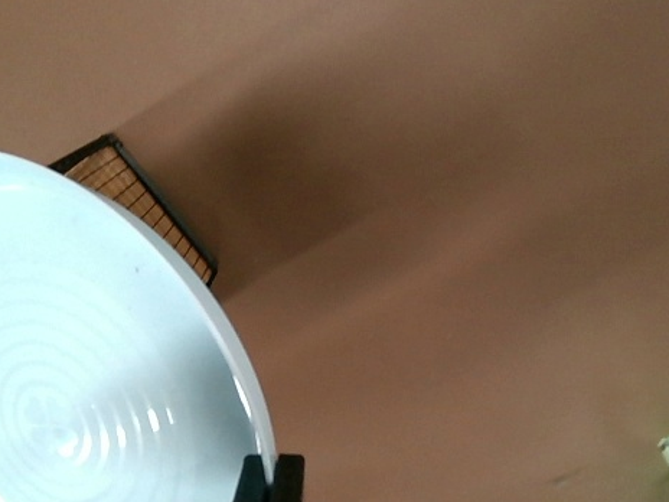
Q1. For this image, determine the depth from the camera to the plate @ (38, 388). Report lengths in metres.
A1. It's 0.187 m away.

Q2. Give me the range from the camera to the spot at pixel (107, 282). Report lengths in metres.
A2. Depth: 0.166 m.

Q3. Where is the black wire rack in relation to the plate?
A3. The black wire rack is partly hidden behind the upper edge of the plate.

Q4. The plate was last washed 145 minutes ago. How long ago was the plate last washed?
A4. 145 minutes ago

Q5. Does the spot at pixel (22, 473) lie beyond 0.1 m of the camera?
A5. yes

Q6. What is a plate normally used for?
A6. Serving food

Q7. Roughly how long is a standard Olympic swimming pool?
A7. A standard Olympic swimming pool is 50 metres long.

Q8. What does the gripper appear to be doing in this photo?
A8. Holding a plate by its rim

